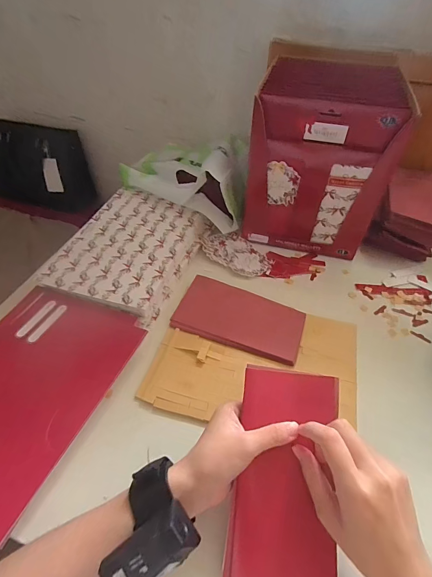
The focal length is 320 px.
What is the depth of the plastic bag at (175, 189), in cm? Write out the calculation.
Edges: (120, 174), (247, 174)
Real size ≈ 24.0 cm
Apparent size = 247 - 120 = 127 px
Distance from the camera = focal length * real size / apparent size = 320 * 24.0 / 127 = 60.5 cm
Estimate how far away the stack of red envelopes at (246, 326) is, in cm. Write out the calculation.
Edges: (181, 300), (300, 342)
Real size ≈ 18.3 cm
Apparent size = sqrt((300 - 181)^2 + (342 - 300)^2) = 126 px
Distance from the camera = focal length * real size / apparent size = 320 * 18.3 / 126 = 46.5 cm
